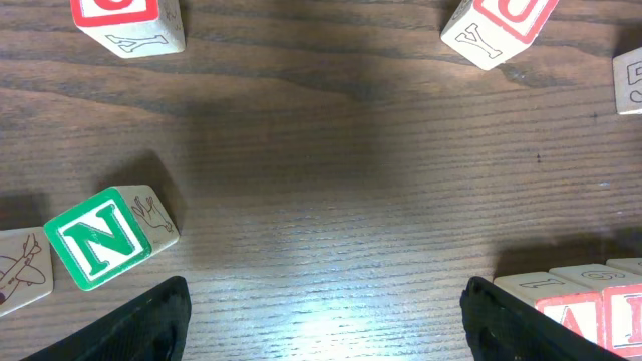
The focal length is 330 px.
[request] In the wrist camera, up or down from the end effector centerline, how far is the cube @ (134, 26)?
[reply] It's 7.1 cm up.
[request] State the lateral offset of the cube @ (134, 26) with respect to the gripper tips.
[reply] Approximately 7.0 cm to the left.
[request] left or right of the gripper, the red-edged block @ (612, 281)?
[reply] Right, no doubt.
[request] gripper pushed 2 cm where it points... still short of the red-edged block @ (612, 281)? (Y/N)
[reply] Y
